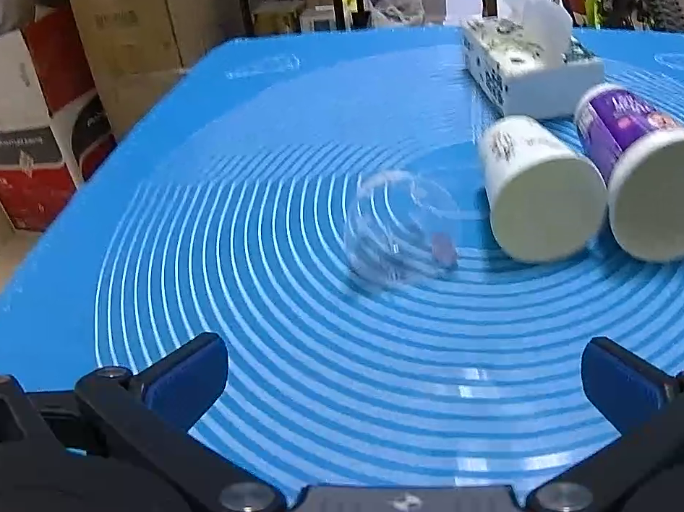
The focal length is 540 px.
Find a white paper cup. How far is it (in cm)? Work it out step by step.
Position in the image: (541, 188)
Endpoints: (486, 196), (601, 178)
Size in the image = √((601 - 486)² + (196 - 178)²) = 116 px
Real size ≈ 6.4 cm
Distance from the camera = focal length × real size / size in the image = 540 × 6.4 / 116 = 29.8 cm
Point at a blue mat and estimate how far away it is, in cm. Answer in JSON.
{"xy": [263, 144], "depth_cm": 43.5}
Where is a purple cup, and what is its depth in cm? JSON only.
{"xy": [653, 173], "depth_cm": 26.5}
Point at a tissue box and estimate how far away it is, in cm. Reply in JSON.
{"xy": [527, 68], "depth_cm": 40.4}
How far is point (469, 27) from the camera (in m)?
0.484
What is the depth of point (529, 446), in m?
0.215
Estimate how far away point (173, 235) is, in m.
0.349
